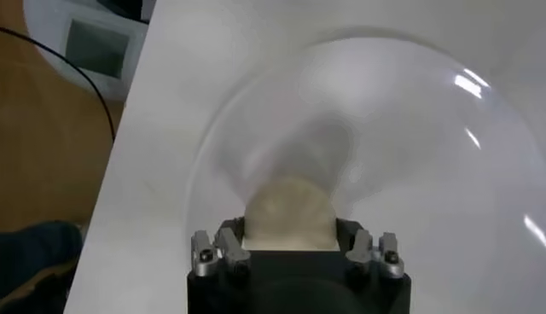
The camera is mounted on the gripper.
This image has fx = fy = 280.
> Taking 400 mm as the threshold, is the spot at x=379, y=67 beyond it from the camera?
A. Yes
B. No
B.
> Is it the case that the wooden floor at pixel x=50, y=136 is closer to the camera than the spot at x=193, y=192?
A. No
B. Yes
A.
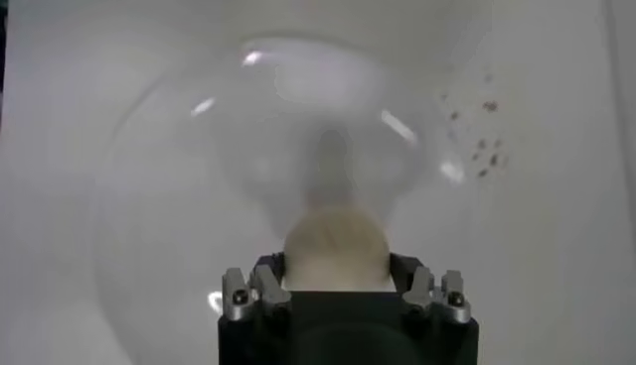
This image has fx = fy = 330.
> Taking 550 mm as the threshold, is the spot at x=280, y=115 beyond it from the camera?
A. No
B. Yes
A.
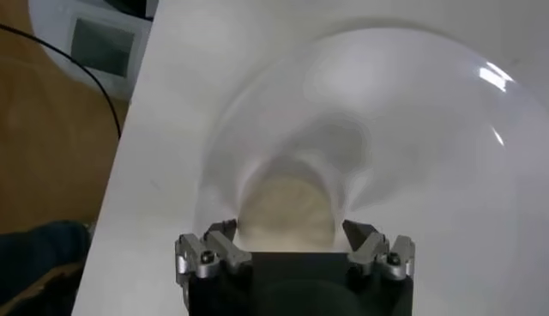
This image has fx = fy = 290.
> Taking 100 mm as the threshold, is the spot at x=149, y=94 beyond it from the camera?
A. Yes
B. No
A.
